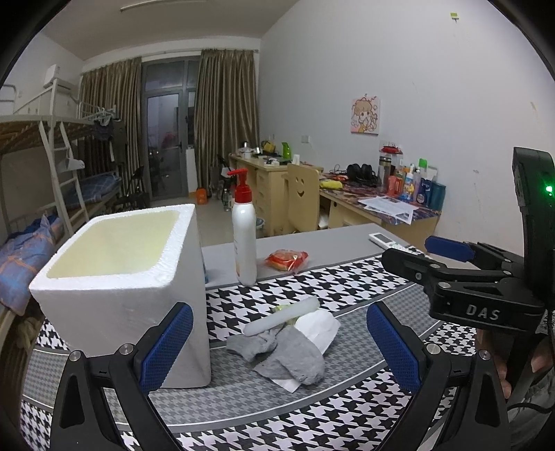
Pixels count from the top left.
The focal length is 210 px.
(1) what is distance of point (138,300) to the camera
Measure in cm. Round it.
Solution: The depth is 12 cm.
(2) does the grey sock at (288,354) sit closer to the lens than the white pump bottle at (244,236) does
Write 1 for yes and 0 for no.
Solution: 1
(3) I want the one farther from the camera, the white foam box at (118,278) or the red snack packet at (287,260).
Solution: I think the red snack packet.
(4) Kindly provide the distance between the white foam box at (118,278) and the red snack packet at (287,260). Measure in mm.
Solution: Around 319 mm, point to point.
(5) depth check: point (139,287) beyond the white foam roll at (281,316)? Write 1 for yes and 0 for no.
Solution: 0
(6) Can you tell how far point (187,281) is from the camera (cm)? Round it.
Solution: I'd estimate 18 cm.
